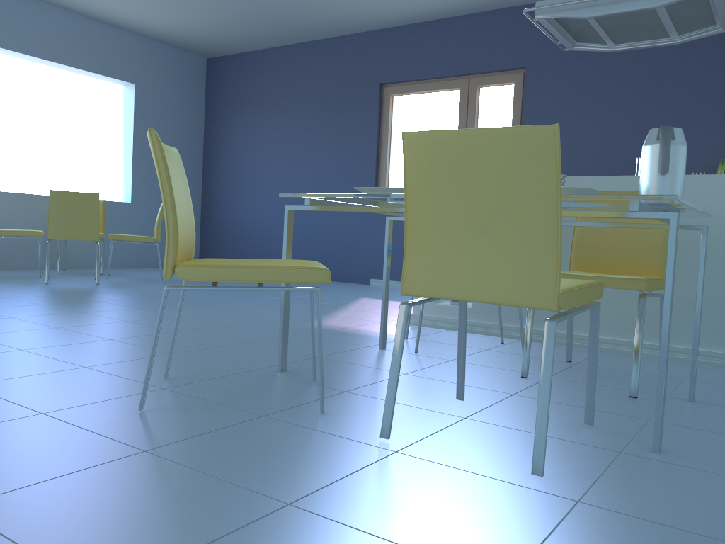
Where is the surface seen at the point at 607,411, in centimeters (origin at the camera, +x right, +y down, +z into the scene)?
(70, 40, 180)

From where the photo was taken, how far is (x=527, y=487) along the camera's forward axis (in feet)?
3.94

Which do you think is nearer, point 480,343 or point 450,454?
point 450,454

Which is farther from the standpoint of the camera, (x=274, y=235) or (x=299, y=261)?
(x=274, y=235)

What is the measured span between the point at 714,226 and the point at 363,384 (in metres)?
1.69

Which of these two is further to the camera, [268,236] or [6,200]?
[268,236]

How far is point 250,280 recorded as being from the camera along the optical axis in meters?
1.57

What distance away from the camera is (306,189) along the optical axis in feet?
21.9

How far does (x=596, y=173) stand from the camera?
5001mm

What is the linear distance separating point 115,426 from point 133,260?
19.0 ft

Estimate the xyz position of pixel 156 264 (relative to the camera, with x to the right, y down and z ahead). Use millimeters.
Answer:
(-2331, -84, 7115)

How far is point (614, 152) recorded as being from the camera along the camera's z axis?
4.92m

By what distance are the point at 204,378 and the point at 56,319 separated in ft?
4.68

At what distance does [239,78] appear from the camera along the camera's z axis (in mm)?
7190

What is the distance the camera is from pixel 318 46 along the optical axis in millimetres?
6548

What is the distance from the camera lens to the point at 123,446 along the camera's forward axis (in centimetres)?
131

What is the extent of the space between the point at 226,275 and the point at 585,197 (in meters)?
0.89

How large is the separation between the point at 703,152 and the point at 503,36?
6.29 ft

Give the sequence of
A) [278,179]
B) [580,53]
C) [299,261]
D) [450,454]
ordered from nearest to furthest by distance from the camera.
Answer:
1. [450,454]
2. [299,261]
3. [580,53]
4. [278,179]

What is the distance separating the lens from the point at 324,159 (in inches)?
257

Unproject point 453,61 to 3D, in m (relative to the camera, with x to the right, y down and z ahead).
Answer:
(0.82, -1.90, 5.69)

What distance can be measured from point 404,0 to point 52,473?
5.07 metres

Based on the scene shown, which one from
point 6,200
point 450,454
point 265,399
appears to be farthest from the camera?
point 6,200
